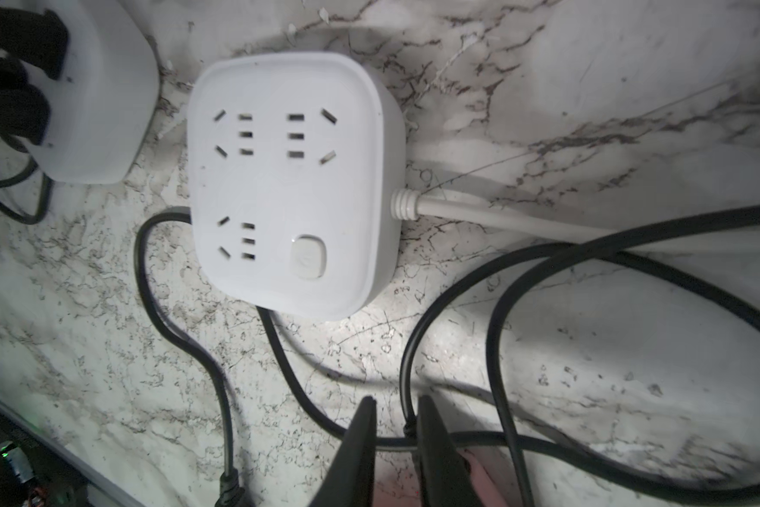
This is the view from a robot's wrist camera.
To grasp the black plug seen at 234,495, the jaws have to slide left.
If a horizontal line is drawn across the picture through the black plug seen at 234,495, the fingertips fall above it.
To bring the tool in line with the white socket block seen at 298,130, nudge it left.
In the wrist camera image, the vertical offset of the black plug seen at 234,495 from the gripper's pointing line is 12.4 centimeters down.
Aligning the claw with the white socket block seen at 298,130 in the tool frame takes 4.0 centimeters left and 7.7 centimeters up.
